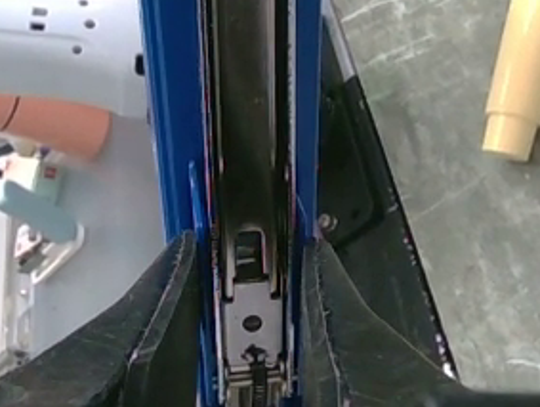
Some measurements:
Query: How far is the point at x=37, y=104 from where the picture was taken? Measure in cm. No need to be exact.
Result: About 78 cm
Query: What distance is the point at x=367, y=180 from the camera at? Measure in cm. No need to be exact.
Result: About 49 cm
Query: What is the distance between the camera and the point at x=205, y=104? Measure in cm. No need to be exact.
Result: About 12 cm
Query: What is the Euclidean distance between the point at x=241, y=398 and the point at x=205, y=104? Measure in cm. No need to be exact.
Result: About 6 cm
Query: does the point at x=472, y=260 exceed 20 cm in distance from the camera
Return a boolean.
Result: True
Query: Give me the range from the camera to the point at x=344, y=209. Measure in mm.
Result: About 497 mm
